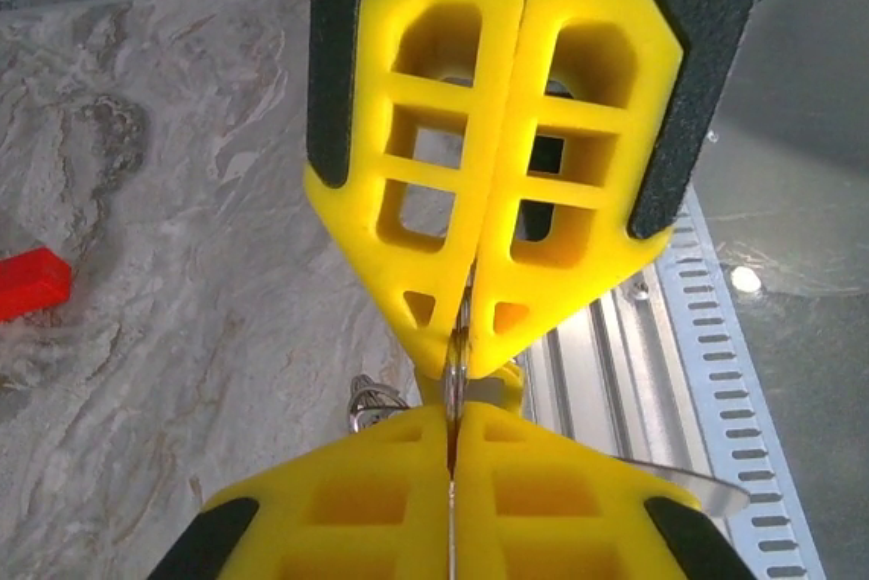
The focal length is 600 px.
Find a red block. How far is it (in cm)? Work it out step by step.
Location: (29, 282)
Edges: (4, 261), (21, 314)
Size in the image = √((21 − 4)² + (314 − 261)²) = 56 px
True size ≈ 3.8 cm
Depth = focal length × true size ÷ size in the image = 600 × 3.8 ÷ 56 = 40.7 cm
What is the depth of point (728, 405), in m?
0.335
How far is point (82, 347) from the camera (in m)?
0.395
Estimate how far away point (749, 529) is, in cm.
30.2
